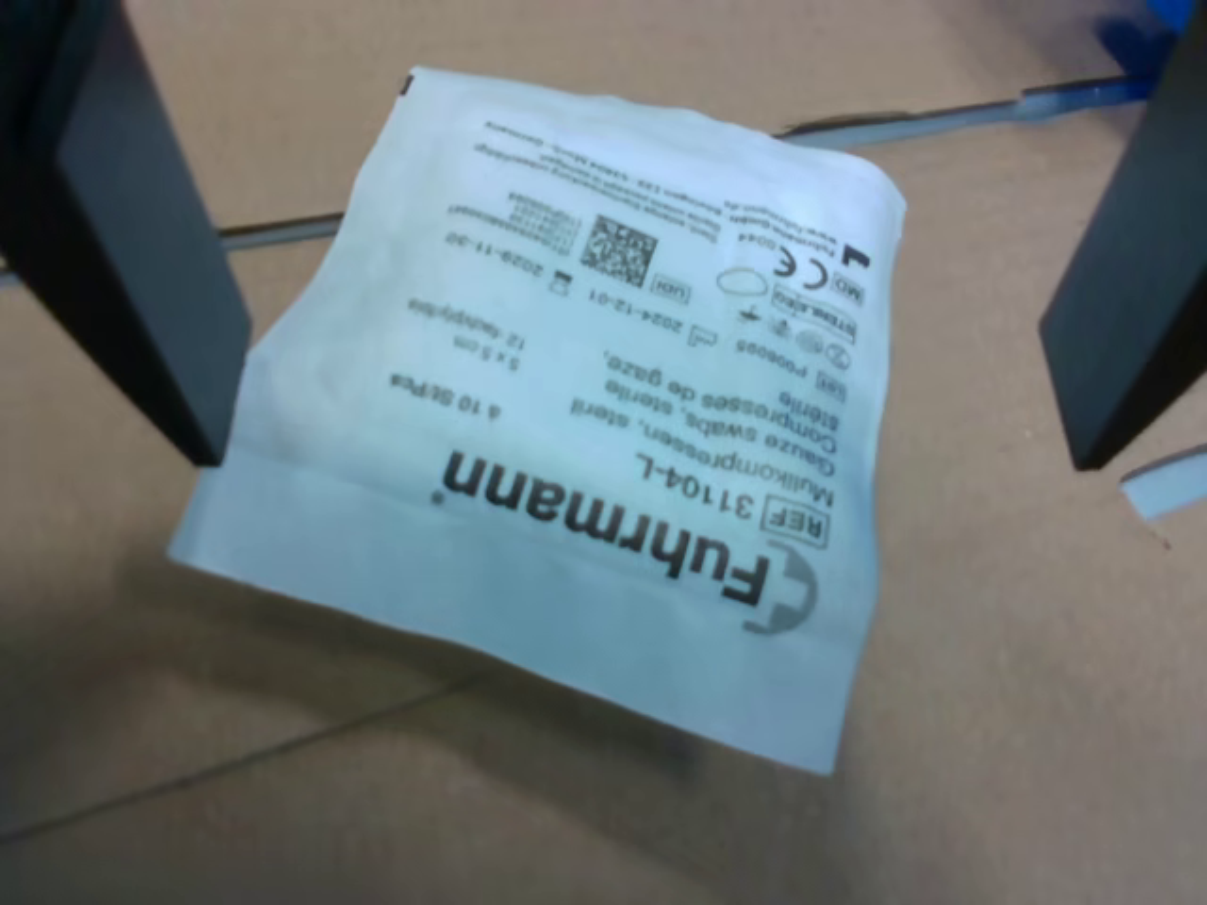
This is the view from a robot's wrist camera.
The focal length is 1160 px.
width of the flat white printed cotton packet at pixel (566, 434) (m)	0.07
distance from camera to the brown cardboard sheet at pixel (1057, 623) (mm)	159
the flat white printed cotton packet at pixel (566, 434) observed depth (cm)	12
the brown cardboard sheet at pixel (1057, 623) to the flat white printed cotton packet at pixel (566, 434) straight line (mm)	78
